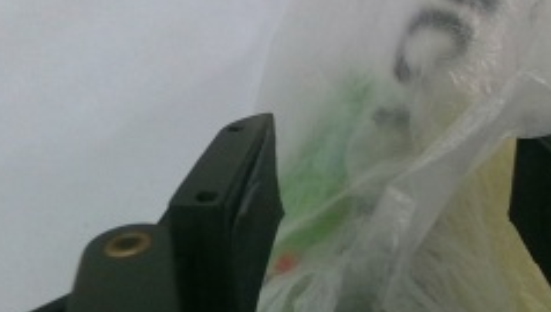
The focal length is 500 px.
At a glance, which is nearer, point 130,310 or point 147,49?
point 130,310

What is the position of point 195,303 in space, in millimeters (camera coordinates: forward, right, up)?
(76, -11, -21)

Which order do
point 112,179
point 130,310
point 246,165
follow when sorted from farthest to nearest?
point 112,179, point 246,165, point 130,310

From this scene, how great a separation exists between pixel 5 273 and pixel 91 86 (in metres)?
0.079

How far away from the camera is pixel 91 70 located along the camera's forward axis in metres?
0.228

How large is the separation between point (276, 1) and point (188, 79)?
0.057 meters

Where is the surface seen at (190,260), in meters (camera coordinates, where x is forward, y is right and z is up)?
(0.074, -0.011, -0.014)

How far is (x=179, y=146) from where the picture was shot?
0.712ft

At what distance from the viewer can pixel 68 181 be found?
0.698 ft

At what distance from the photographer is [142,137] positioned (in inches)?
8.59

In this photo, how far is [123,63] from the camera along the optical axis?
22.9 cm

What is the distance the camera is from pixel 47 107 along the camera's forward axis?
222mm

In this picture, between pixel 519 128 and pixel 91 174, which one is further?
pixel 91 174

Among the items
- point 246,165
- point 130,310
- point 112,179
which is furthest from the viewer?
point 112,179

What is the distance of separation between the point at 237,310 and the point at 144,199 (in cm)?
14.1

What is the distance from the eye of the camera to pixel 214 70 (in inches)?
8.97

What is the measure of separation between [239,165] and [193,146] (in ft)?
0.451

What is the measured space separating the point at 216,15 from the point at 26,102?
3.45 inches

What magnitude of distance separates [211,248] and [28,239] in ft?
0.517

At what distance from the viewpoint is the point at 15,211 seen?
0.209m

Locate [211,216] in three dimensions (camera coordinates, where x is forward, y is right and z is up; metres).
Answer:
(0.072, -0.008, -0.008)

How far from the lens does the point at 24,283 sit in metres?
0.201

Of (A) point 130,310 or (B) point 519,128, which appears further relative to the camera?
(B) point 519,128
